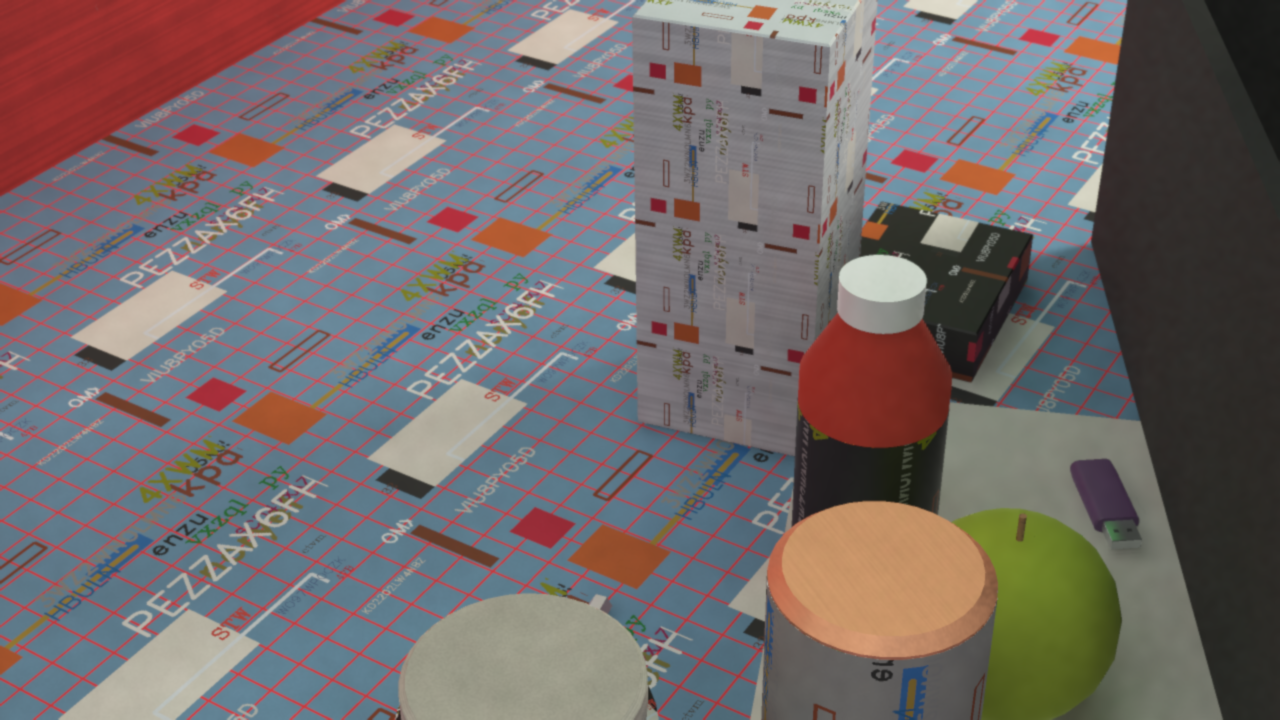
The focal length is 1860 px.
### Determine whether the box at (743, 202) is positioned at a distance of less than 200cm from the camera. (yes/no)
Yes

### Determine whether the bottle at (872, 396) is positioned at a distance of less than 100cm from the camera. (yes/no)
Yes

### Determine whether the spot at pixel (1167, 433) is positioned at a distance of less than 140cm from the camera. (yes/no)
Yes

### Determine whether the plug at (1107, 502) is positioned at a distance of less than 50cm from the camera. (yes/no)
No

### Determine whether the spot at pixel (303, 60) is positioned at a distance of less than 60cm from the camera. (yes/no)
No

